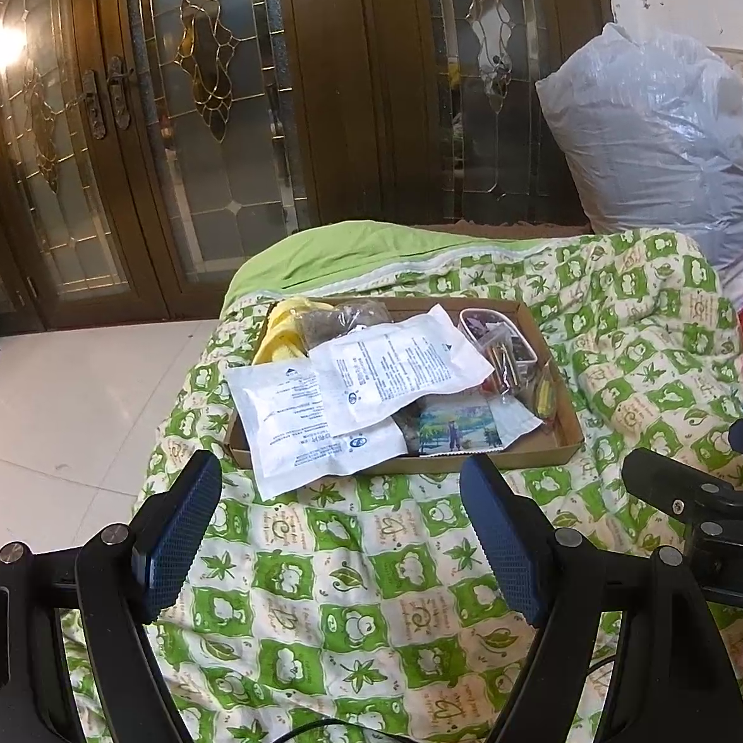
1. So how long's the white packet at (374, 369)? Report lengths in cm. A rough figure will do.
14 centimeters.
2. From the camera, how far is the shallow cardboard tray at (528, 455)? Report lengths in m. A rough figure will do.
0.29 meters.
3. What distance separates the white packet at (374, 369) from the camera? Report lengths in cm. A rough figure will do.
34 centimeters.
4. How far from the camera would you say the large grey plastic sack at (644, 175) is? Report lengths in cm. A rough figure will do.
37 centimeters.
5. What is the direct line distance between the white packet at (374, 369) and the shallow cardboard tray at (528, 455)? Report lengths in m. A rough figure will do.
0.15 meters.
